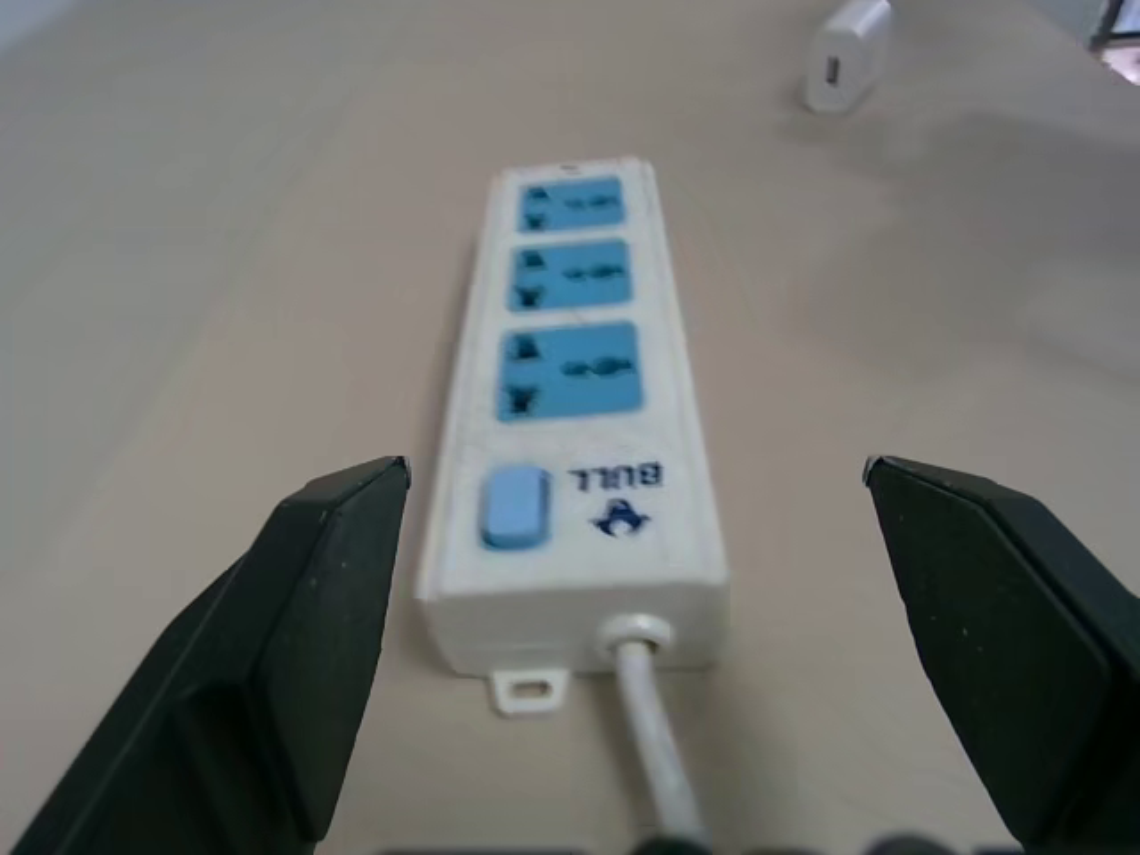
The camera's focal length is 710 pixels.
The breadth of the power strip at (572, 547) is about 2.2 inches.
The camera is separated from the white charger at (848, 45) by 11.7 inches.
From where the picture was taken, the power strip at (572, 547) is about 5.1 inches away.
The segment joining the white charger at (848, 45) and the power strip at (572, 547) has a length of 10.9 inches.
